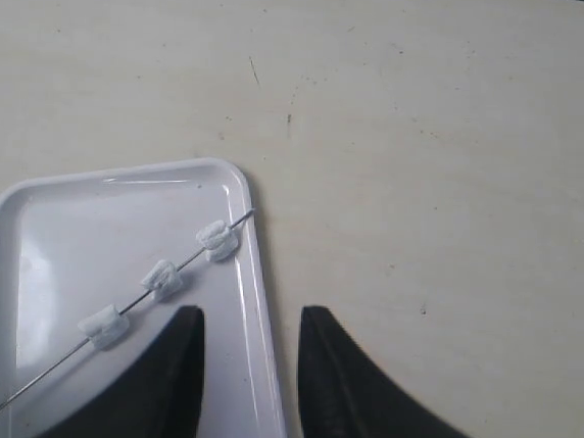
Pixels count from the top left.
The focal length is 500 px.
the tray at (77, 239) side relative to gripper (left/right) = left
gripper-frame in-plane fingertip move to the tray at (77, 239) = left: 5.2 inches, down: 3.4 inches
